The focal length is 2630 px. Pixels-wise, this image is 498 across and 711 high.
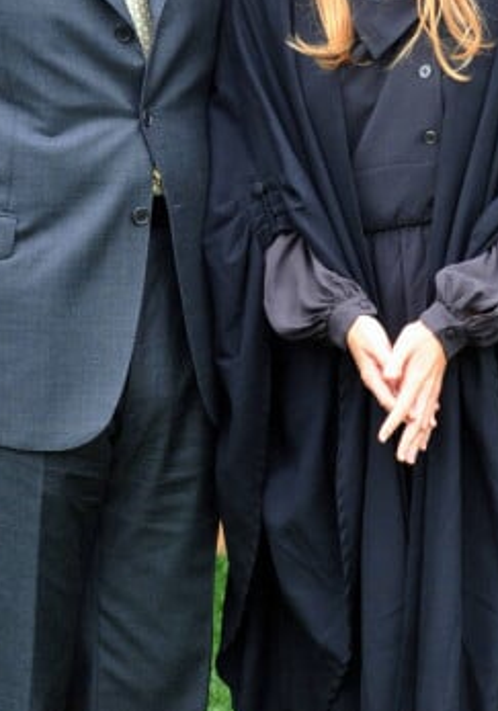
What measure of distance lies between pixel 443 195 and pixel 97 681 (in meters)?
0.92

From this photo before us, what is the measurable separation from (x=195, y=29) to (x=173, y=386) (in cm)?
51

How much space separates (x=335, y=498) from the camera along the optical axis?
3.69 meters

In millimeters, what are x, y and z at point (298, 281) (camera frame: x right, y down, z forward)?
(67, -101, 3595)

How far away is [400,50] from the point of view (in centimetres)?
361

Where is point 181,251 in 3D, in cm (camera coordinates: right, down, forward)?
(-10, -15, 372)

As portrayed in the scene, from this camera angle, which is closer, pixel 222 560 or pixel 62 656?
pixel 62 656

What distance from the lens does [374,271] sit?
3649mm

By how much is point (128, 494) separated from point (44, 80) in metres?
0.62

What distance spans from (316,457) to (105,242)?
0.42m

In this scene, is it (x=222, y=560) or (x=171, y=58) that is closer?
(x=171, y=58)

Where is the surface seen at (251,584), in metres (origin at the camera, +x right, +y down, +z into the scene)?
(0.00, 0.33, 3.80)

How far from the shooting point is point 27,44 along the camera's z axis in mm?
3627

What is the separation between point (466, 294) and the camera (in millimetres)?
3500

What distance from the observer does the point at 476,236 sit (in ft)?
11.7

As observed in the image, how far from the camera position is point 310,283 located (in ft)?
11.8

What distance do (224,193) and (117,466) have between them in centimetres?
43

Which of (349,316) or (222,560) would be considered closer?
(349,316)

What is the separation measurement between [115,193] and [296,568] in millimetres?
584

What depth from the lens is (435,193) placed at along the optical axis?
11.8ft

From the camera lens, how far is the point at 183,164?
3.72 meters
